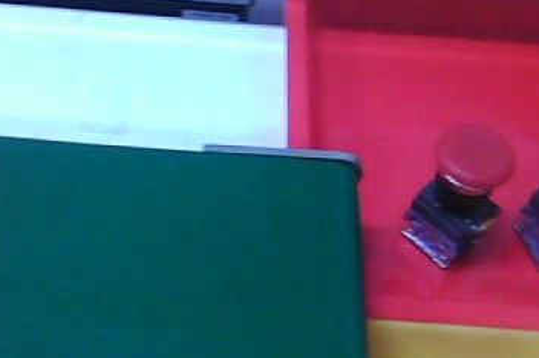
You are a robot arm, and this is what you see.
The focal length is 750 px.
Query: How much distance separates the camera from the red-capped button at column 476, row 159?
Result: 364 mm
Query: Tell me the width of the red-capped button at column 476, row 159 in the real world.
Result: 37 mm
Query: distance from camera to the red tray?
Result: 506 mm
